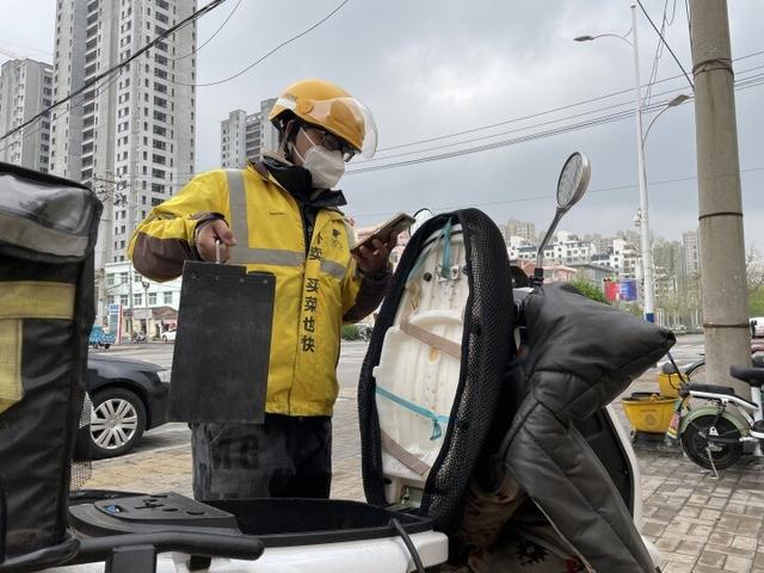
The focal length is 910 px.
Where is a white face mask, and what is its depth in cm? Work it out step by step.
Location: (322, 165)
Opposite edges: (302, 131), (337, 182)
Size in the image = √((337 − 302)² + (182 − 131)²) = 62 px
Real size ≈ 15.2 cm
Depth = focal length × real size / size in the image = 910 × 15.2 / 62 = 223.1 cm
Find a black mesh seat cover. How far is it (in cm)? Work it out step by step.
Location: (473, 369)
Opposite edges: (420, 512), (480, 211)
Size in the image = √((480 − 420)² + (512 − 211)²) = 307 px
Real size ≈ 61.8 cm
Depth = focal length × real size / size in the image = 910 × 61.8 / 307 = 183.2 cm
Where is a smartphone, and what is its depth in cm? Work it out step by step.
Location: (387, 230)
Opposite edges: (351, 251), (411, 216)
Size in the image = √((411 − 351)² + (251 − 216)²) = 69 px
Real size ≈ 15.7 cm
Depth = focal length × real size / size in the image = 910 × 15.7 / 69 = 207.1 cm
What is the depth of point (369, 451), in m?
2.010
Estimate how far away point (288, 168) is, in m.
2.221
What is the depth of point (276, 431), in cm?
209.4
